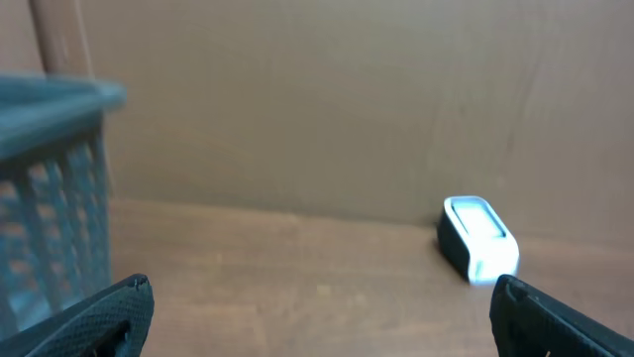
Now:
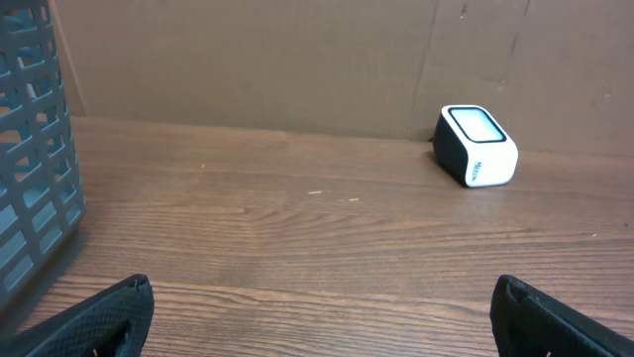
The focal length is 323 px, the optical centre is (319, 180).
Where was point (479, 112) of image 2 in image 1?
[480, 204]
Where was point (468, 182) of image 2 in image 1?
[471, 279]
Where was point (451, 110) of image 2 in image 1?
[453, 202]
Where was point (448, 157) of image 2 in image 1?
[451, 250]
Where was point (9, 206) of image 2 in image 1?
hidden
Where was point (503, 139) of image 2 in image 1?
[503, 234]
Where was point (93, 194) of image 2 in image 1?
hidden
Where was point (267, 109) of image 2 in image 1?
[280, 192]
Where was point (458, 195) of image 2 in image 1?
[461, 293]
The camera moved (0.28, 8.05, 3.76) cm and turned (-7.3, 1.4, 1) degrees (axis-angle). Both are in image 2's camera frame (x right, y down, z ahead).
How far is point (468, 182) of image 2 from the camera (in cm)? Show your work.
In image 1: (471, 279)
Lens distortion: small
Corrected for the turn = (471, 279) rotated by (7.3, -1.4, -1) degrees = (458, 232)
Disparity in y = 232 - 182 = 50 px
Pixels from centre = 232 - 180 = 52 px
Depth = (focal length * move down - pixels from centre * move ahead) / disparity = (323 * 8.05 - 52 * 3.76) / 50 = (2600.15 - 195.52) / 50 = 2404.63 / 50 = 48.1 cm
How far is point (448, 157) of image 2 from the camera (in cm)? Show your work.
In image 1: (451, 250)
Lens distortion: small
Corrected for the turn = (451, 250) rotated by (7.3, -1.4, -1) degrees = (440, 205)
Disparity in y = 205 - 157 = 48 px
Pixels from centre = 205 - 180 = 25 px
Depth = (focal length * move down - pixels from centre * move ahead) / disparity = (323 * 8.05 - 25 * 3.76) / 48 = (2600.15 - 94) / 48 = 2506.15 / 48 = 52.2 cm
